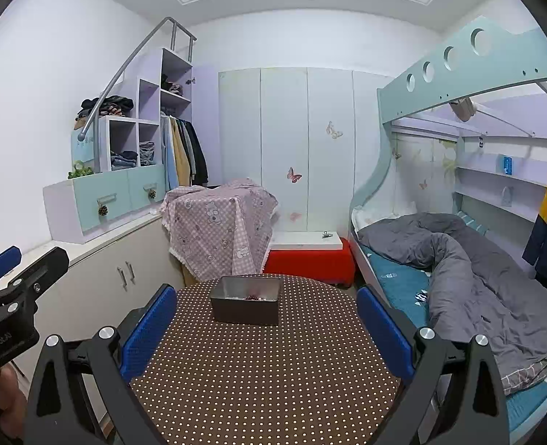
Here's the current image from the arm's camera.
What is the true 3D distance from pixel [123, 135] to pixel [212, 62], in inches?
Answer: 45.1 in
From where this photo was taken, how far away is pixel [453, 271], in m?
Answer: 0.713 m
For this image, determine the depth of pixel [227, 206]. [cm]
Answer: 122.1 cm
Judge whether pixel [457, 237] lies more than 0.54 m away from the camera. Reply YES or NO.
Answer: YES
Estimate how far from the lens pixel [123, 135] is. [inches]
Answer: 41.5 in
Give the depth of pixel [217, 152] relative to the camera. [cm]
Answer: 179.1 cm
